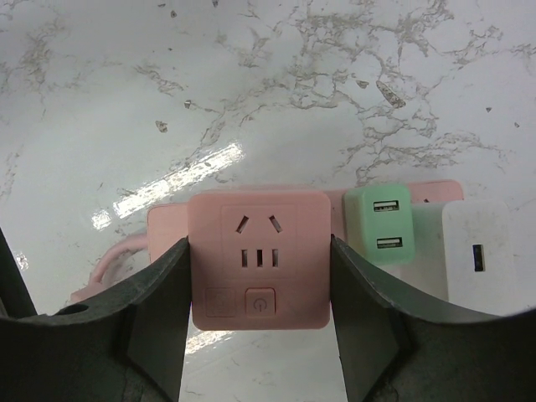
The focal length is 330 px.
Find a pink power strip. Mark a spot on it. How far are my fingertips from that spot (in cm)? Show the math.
Where the fingertips would meet: at (262, 247), depth ≈ 14.9 cm
Pink power strip: at (261, 271), depth ≈ 13.4 cm
Forward = object depth - fingertip depth = 13.4 - 14.9 = -1.5 cm
Right of the fingertips ≈ 0.0 cm
Down from the fingertips ≈ 0.8 cm
Total distance = √(forward² + right² + down²) = √((-1.5)² + 0.0² + 0.8²) = 1.7 cm
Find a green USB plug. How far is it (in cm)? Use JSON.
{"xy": [378, 217], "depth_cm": 16.0}
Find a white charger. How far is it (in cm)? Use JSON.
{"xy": [462, 265], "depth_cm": 14.8}
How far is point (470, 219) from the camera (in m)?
0.148
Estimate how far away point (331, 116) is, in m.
0.237
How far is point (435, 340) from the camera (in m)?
0.055
